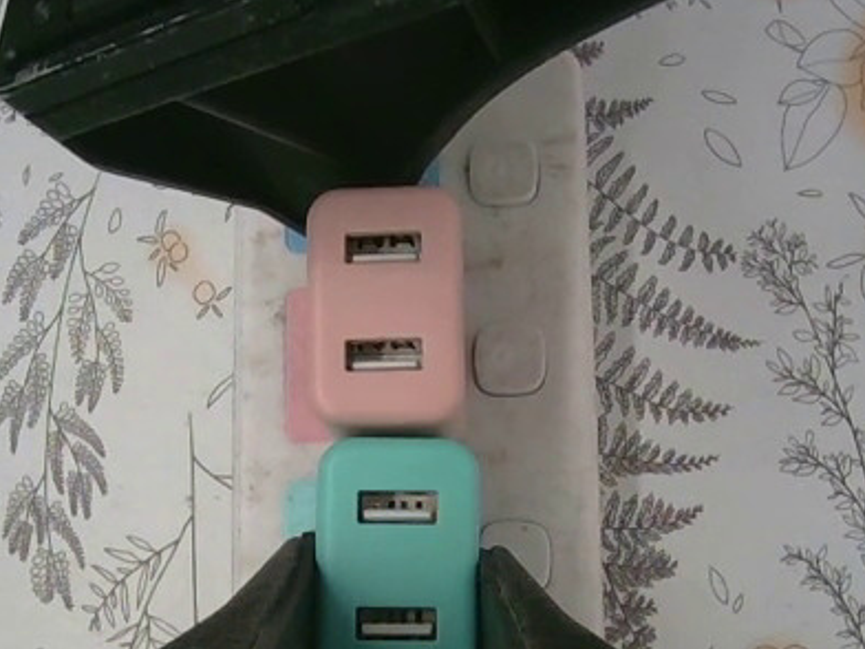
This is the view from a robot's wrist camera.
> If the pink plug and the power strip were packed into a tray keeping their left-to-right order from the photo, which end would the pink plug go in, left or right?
left
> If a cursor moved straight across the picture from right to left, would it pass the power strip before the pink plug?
yes
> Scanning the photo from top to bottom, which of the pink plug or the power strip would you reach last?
the power strip
